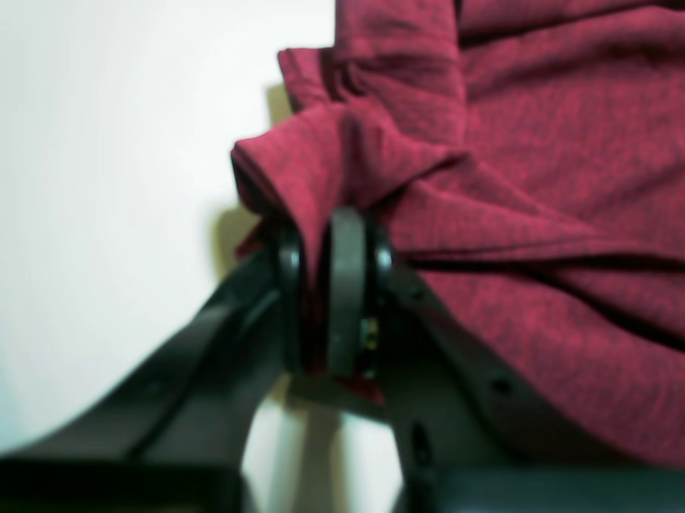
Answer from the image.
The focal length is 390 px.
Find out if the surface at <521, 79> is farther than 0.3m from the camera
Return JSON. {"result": false}
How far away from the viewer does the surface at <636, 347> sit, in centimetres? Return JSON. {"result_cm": 13}
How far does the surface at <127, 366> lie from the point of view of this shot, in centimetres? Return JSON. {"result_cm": 12}
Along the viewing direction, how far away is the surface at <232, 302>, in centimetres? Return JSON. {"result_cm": 8}
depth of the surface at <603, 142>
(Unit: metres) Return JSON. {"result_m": 0.14}
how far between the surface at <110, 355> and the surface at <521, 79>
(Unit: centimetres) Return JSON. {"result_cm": 17}
